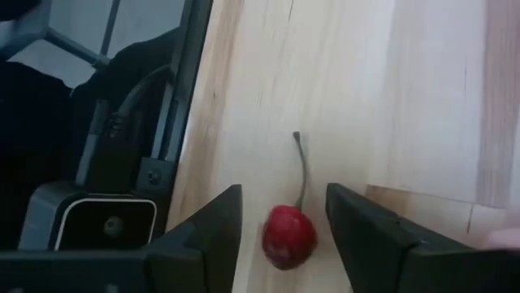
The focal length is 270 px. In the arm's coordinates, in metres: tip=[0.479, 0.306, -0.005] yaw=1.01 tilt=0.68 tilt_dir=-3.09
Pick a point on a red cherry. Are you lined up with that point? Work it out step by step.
Red cherry: at (289, 241)
Going straight down, the gripper lands at: (286, 193)
Error right in the picture ≈ 0.005 m
Error up in the picture ≈ -0.017 m
Picture right, in the arm's axes = (cos(yaw), sin(yaw)) = (cos(1.01), sin(1.01)) = (0.532, 0.847)
Picture up, in the arm's axes = (-sin(yaw), cos(yaw)) = (-0.847, 0.532)
Move = error right * picture right + error up * picture up = 0.005 * (0.532, 0.847) + (-0.017) * (-0.847, 0.532) = (0.017, -0.005) m
Target = tip + move = (0.479, 0.306) + (0.017, -0.005) = (0.496, 0.301) m
Distance to move = sqrt(0.017^2 + (-0.005)^2) = 0.018 m
Lined up (within 0.02 m)? 0.018 < 0.02, so yes
